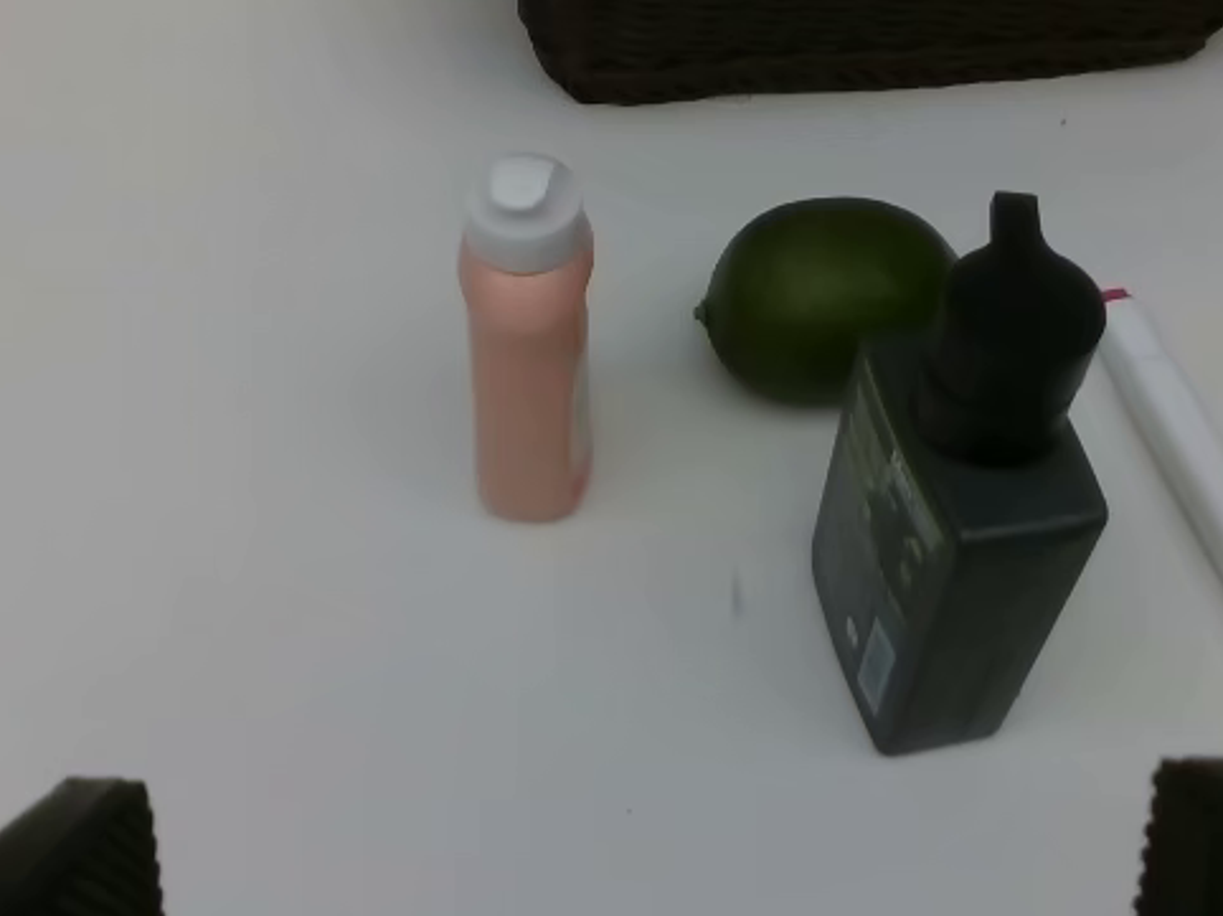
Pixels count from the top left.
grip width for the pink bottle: 29 millimeters.
